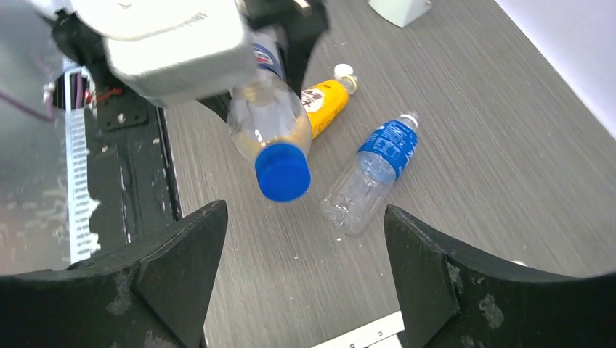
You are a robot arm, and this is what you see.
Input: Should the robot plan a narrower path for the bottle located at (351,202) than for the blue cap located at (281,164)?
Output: no
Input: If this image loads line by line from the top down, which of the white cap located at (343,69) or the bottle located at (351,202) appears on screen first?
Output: the white cap
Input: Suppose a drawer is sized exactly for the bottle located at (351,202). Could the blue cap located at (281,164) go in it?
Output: yes
